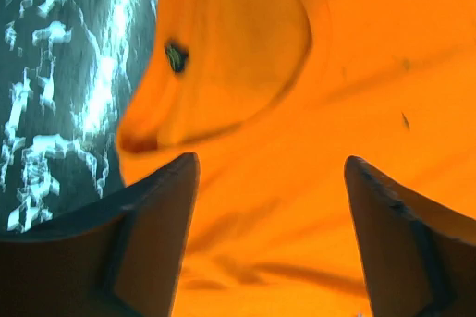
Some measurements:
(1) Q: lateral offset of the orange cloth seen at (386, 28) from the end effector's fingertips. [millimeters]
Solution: 76 mm right
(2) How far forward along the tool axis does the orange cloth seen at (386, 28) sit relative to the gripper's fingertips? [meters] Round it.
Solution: 0.12 m
